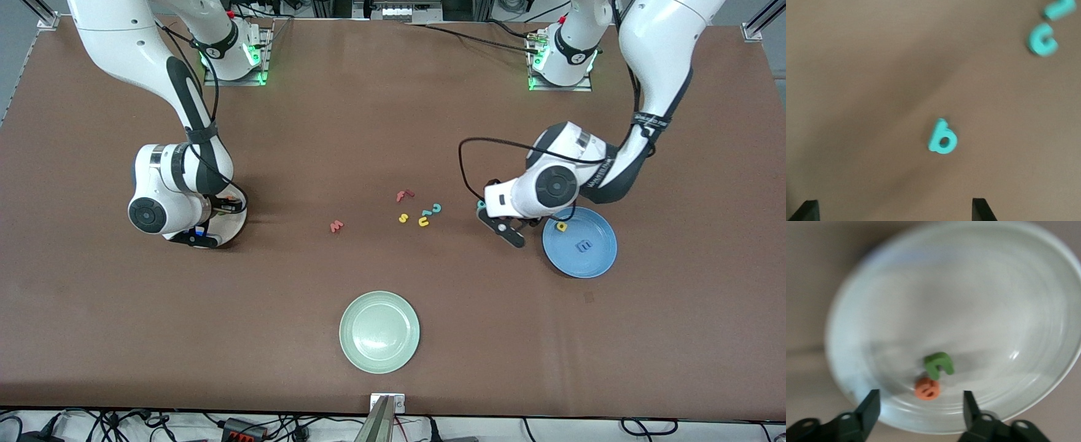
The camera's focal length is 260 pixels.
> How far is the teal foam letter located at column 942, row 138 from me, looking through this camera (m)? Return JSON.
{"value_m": 0.250}
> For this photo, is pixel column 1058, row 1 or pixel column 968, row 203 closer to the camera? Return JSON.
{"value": "pixel column 1058, row 1"}
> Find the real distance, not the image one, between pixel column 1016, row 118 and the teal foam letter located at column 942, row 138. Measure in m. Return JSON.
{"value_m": 0.077}
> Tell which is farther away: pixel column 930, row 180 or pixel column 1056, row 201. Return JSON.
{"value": "pixel column 1056, row 201"}
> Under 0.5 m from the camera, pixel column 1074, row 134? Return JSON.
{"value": true}
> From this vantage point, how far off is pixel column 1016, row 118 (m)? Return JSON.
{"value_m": 0.264}
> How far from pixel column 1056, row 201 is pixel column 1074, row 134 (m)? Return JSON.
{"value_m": 0.087}
